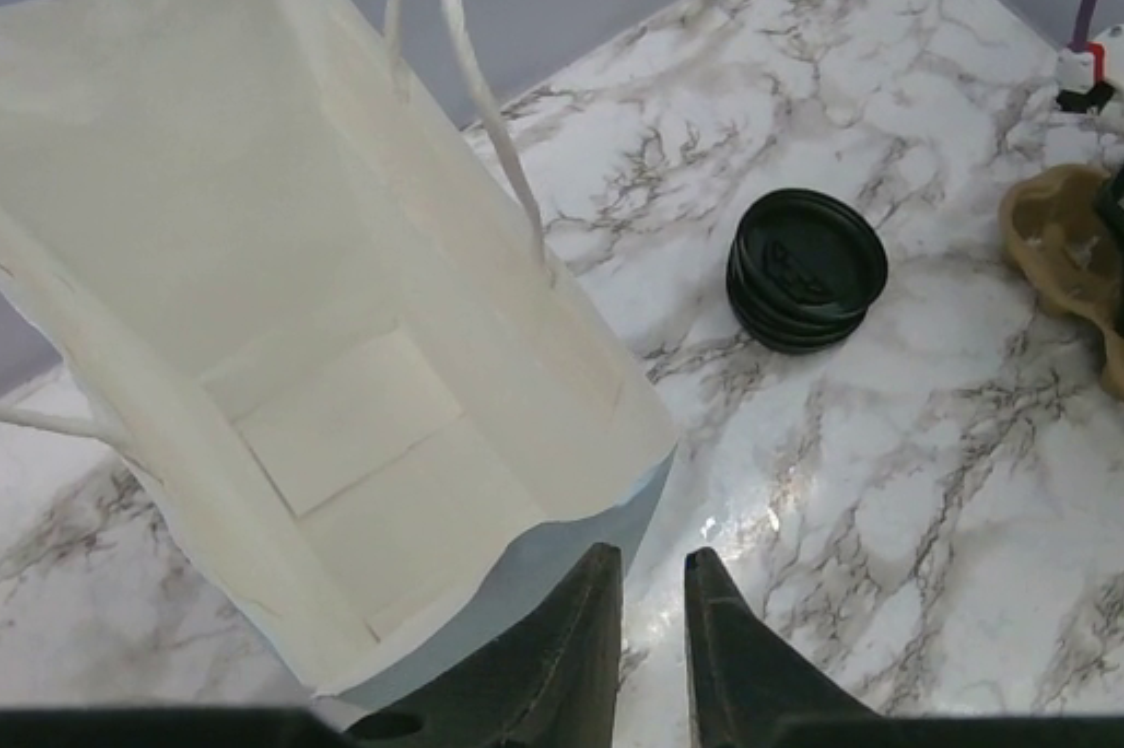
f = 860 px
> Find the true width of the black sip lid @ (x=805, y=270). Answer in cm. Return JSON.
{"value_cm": 8.9}
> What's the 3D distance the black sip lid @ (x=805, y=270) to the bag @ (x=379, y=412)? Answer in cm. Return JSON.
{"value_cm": 26.2}
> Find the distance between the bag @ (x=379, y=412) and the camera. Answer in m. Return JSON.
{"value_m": 0.487}
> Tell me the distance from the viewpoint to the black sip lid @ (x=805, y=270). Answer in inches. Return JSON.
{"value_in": 20.1}
